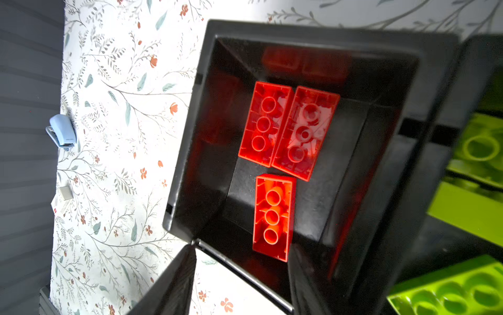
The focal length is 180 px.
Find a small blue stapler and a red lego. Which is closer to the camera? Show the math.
Small blue stapler: pixel (60, 130), depth ~ 32.1 cm
Red lego: pixel (275, 188), depth ~ 14.6 cm
Compare the depths: 14.6 < 32.1
Closer to the camera: red lego
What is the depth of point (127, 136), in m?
0.272
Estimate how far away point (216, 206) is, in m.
0.179
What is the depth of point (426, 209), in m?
0.068
